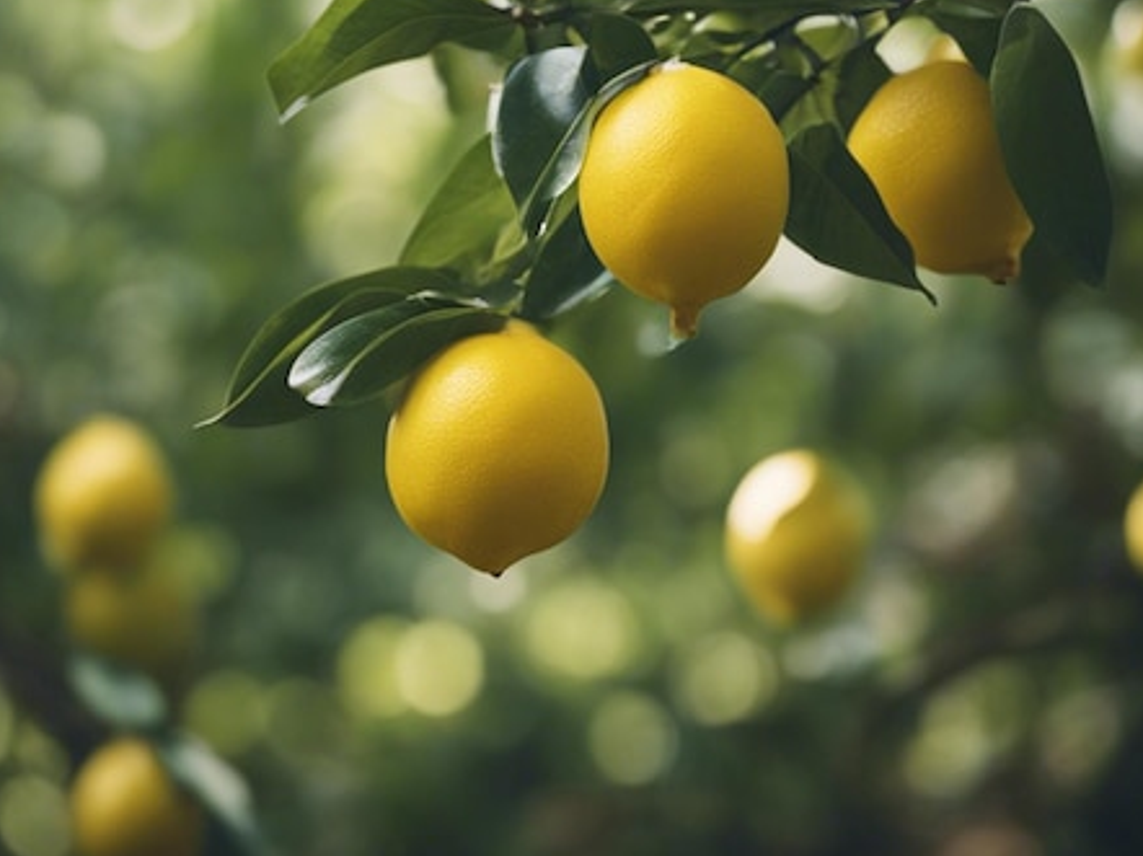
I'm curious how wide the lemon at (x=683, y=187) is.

Roughly 2.4 in

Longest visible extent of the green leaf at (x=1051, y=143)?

Roughly 3.5 in

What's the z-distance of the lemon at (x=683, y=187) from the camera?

Roughly 22.5 in

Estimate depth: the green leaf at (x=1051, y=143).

Roughly 23.9 in

